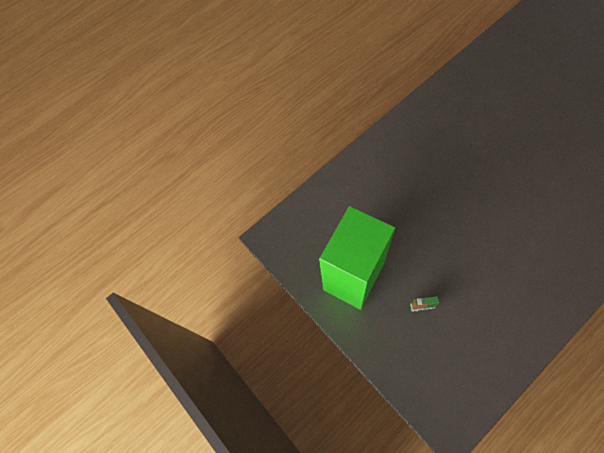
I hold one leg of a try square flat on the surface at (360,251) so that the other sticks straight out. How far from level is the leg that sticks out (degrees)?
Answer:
90
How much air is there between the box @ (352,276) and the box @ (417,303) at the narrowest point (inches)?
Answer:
4.0
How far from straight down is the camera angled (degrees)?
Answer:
23
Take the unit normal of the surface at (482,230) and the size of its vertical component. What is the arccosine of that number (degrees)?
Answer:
0
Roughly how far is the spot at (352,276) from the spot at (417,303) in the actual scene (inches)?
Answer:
9.4
